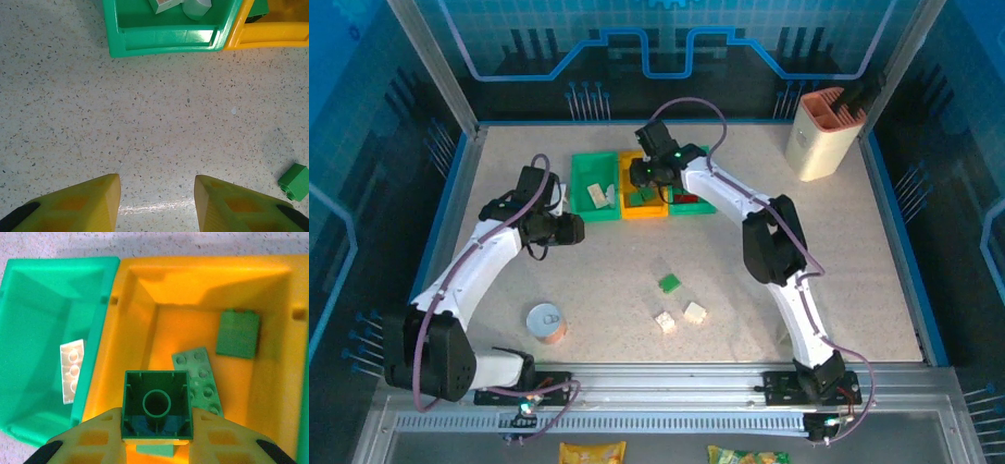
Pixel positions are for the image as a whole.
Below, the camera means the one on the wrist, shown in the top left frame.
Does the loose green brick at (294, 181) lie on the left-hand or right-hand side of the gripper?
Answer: right
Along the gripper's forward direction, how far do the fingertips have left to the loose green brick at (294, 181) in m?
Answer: 0.115
